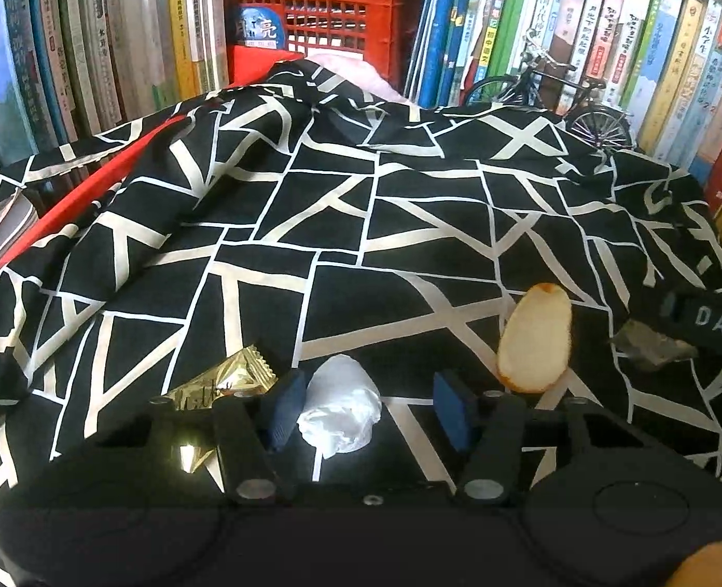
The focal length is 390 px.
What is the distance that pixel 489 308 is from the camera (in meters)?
0.212

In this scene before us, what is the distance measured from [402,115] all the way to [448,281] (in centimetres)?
17.3

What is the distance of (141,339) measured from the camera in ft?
0.649

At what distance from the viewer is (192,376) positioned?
0.614ft

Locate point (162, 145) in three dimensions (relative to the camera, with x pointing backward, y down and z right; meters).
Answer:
(-0.235, -0.104, -0.142)

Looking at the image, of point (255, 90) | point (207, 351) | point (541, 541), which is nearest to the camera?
point (541, 541)

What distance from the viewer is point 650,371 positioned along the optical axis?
0.592 feet

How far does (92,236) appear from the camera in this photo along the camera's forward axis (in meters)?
0.200

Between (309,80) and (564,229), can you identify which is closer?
(564,229)

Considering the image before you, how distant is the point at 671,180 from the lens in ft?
0.856

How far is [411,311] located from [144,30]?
364 millimetres

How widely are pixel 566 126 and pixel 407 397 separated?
280 millimetres

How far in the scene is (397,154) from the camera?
299 millimetres

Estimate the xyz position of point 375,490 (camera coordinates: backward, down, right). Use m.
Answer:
(-0.062, 0.034, 0.002)

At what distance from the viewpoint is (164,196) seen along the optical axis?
0.219m

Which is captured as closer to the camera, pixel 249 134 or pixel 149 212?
pixel 149 212

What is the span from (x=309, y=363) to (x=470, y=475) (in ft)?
0.452
